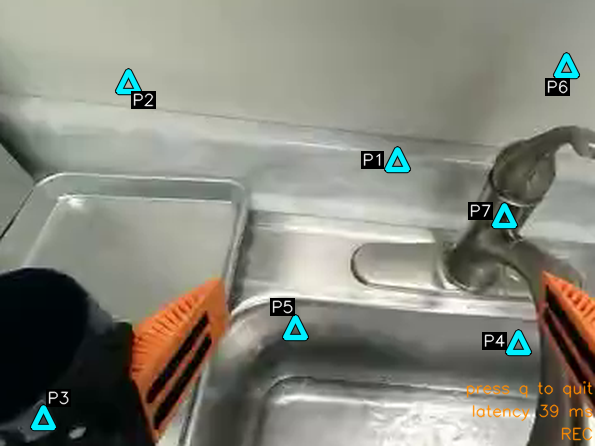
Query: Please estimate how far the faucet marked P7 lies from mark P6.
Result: 15.0 centimeters
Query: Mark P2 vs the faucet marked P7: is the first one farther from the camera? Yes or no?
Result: yes
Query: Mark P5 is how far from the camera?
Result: 48.3 centimeters
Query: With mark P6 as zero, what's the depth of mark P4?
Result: 13.2 centimeters
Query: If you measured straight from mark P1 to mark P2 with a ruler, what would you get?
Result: 28.2 centimeters
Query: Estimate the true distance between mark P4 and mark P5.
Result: 26.3 centimeters
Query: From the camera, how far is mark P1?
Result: 41.3 centimeters
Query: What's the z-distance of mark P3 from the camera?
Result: 23.4 centimeters
